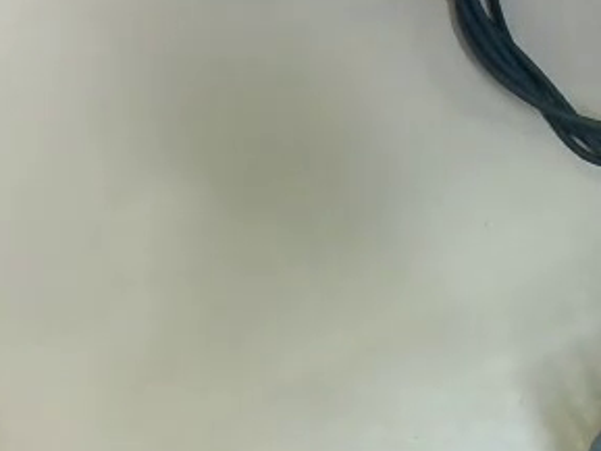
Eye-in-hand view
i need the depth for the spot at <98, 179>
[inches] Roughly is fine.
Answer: 13 in, roughly.
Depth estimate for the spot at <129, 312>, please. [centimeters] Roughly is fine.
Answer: Estimated at 33 cm.
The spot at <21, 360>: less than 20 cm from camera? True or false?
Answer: False.
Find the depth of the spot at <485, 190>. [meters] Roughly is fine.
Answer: Estimated at 0.33 m.
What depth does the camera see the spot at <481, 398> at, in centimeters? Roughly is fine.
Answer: 32 cm from the camera.
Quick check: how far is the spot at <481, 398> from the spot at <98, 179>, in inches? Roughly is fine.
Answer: The distance is about 8 in.
